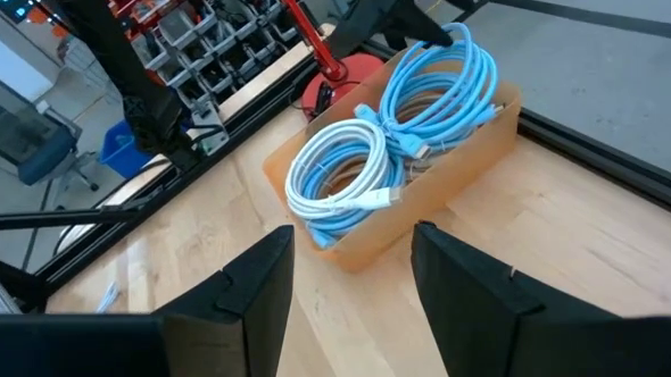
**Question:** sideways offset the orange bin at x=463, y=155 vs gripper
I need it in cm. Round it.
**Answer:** Around 14 centimeters to the right.

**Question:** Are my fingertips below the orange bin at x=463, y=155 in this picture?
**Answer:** Yes.

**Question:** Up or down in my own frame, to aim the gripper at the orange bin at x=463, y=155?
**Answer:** It's down in the gripper's frame.

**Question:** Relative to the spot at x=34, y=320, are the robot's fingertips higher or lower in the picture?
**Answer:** In the picture, the robot's fingertips appear higher than the spot at x=34, y=320.

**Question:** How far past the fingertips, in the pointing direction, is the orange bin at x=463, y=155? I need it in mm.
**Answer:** Roughly 253 millimeters ahead of the tips.

